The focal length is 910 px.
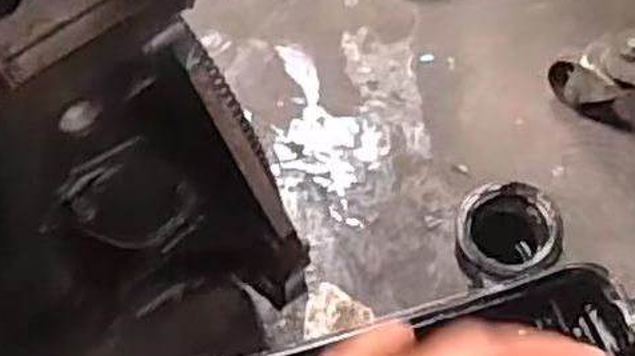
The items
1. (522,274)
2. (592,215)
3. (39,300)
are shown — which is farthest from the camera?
(592,215)

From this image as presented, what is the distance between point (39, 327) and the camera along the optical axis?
2.041 ft

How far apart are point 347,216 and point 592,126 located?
0.862 feet

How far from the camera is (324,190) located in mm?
897

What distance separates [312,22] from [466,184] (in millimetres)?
252

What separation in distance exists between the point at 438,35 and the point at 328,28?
4.59 inches

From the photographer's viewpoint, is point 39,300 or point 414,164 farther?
point 414,164

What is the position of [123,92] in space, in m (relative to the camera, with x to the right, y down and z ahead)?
(-0.117, -0.051, 0.550)

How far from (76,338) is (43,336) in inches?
1.28

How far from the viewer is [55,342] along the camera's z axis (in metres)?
0.641

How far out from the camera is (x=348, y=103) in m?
0.937

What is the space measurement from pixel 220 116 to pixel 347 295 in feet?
1.095

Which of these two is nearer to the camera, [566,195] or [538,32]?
[566,195]

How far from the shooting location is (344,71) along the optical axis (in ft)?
3.132

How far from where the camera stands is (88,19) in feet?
1.555

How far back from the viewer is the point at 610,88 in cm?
84.1

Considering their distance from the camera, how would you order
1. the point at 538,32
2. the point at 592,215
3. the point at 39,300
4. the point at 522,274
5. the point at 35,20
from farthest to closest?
1. the point at 538,32
2. the point at 592,215
3. the point at 39,300
4. the point at 35,20
5. the point at 522,274

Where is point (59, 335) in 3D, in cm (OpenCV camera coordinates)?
(-18.4, 11.2, 64.0)

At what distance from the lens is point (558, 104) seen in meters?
0.924

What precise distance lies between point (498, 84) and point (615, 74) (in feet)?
0.463

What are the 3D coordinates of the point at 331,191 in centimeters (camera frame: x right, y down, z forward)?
(1.4, 1.3, 89.6)

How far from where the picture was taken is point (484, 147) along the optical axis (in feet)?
2.980

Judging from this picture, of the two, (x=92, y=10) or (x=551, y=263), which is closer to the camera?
(x=551, y=263)
